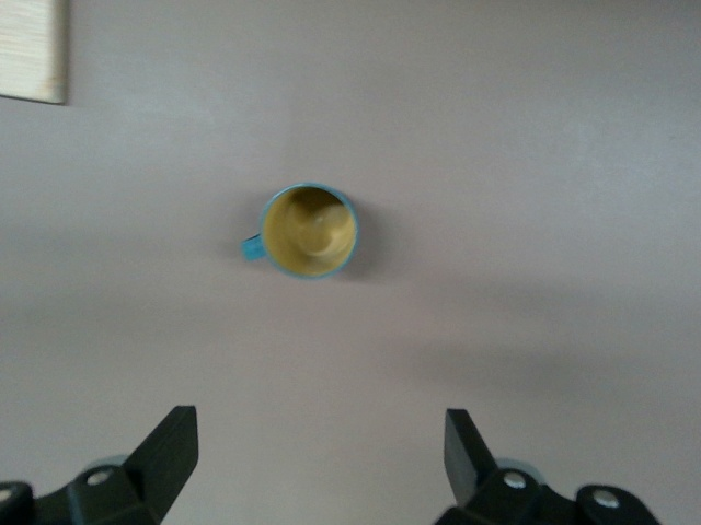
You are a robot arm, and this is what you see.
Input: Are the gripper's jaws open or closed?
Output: Open, with nothing between them
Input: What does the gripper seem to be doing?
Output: It seems to be approaching an object on the surface, perhaps to pick it up.
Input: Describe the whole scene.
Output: A blue-rimmed mug with a yellow inside sits on a plain pale grey surface, its blue handle pointing left. Two black gripper fingers reach in from the bottom of the view. The corner of a pale, wood-like item shows at the top left.
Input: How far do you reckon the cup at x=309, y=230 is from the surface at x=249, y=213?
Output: about 6.6 centimeters
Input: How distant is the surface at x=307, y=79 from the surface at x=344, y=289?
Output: about 22.0 centimeters
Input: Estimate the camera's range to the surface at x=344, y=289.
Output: about 46.2 centimeters
